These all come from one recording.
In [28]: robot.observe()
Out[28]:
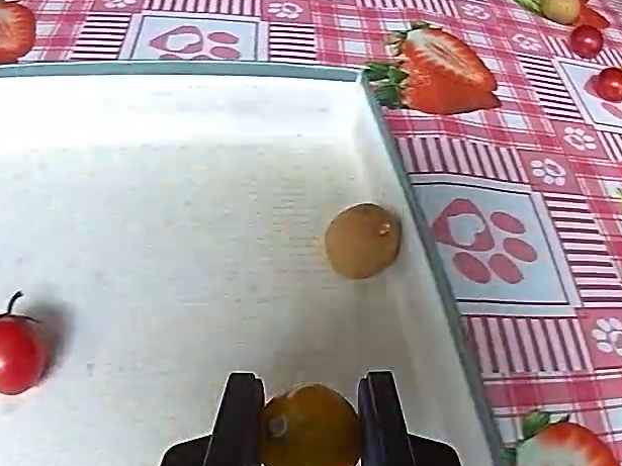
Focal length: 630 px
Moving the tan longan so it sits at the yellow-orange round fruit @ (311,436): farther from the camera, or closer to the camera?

closer

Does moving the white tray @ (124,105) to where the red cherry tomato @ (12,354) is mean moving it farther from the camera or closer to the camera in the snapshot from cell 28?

closer

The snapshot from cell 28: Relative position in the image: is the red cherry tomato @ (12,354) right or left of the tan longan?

left

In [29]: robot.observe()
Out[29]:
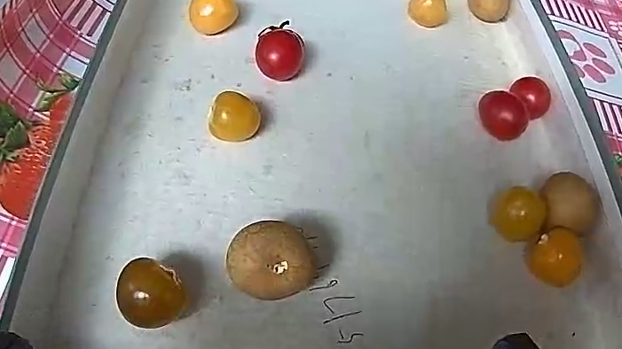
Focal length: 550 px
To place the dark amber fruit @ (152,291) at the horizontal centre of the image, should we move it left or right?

right

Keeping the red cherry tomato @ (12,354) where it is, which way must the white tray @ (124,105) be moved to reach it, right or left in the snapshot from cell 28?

left

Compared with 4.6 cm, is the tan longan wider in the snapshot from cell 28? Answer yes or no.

no

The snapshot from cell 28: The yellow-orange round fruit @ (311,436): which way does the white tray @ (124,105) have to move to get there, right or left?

right

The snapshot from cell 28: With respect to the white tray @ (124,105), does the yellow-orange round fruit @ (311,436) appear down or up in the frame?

down

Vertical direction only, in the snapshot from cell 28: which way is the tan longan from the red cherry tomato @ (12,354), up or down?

up

